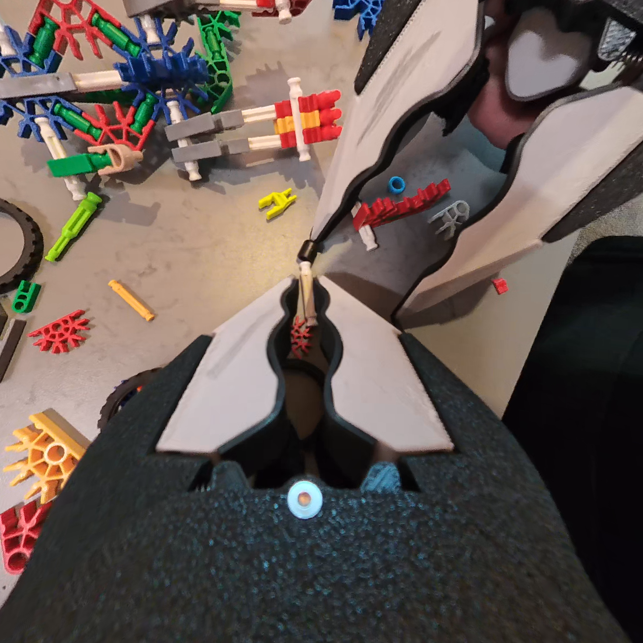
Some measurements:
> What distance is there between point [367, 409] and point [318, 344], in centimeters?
8.1
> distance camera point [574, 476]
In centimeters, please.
13.9
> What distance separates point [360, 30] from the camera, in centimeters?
17.4
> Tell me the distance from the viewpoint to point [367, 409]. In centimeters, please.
7.3
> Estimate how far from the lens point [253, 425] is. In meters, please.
0.068
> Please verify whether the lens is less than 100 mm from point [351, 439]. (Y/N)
Y
